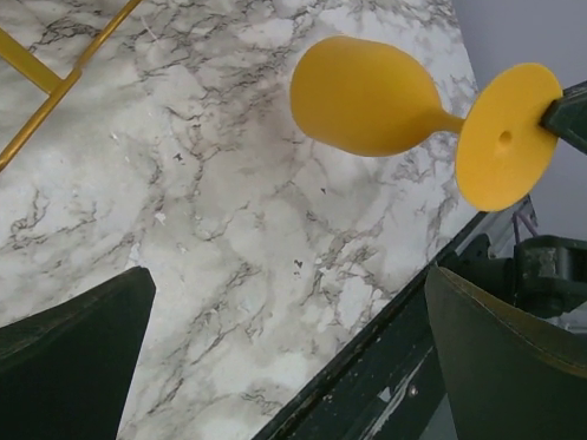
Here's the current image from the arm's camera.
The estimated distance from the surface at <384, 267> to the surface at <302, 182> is 14.0 centimeters.
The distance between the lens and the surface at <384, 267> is 49.1 centimeters.
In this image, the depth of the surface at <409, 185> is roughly 55.0 centimeters.
